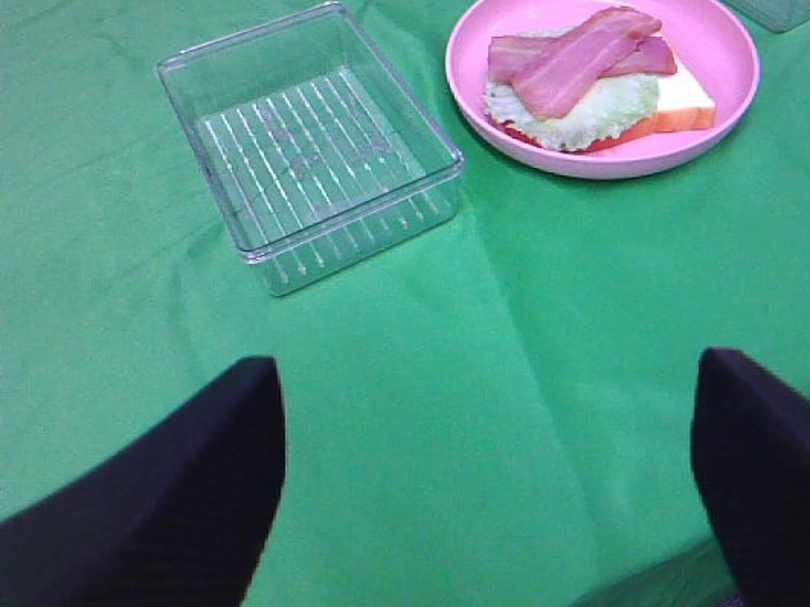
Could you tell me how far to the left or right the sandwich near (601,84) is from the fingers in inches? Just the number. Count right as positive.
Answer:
+3.3
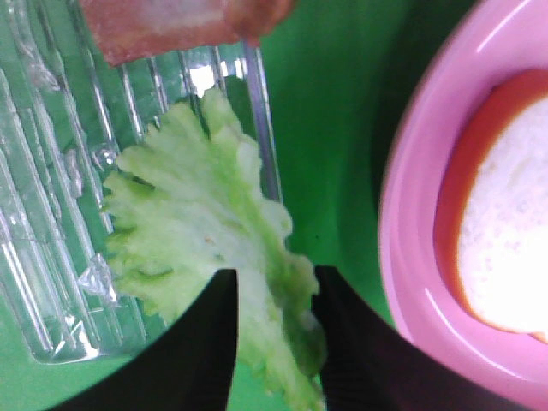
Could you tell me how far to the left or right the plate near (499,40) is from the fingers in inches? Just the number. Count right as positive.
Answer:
+2.8
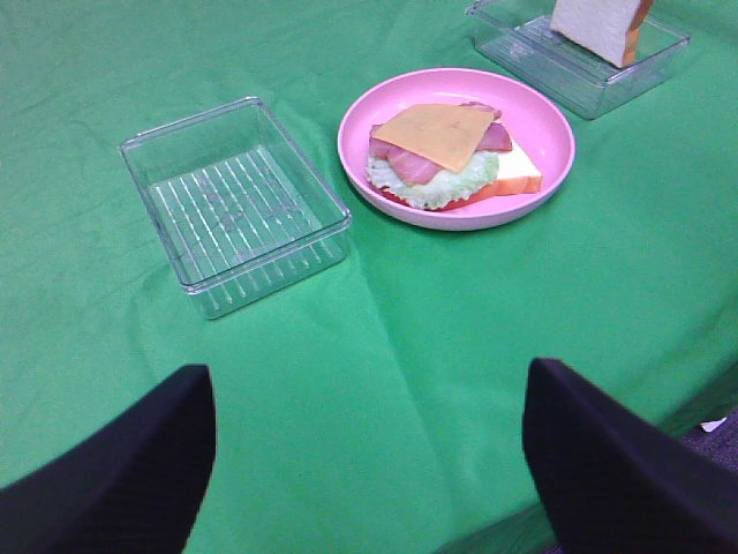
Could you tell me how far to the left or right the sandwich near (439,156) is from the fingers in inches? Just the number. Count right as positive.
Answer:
+2.6
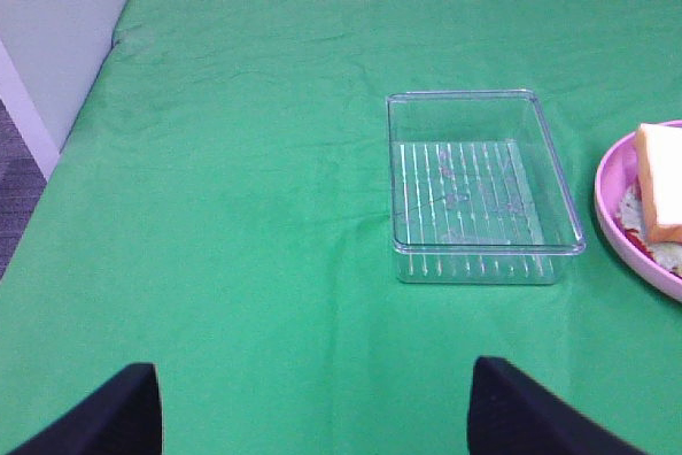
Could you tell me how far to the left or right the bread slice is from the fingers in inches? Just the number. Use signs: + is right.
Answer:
+11.0
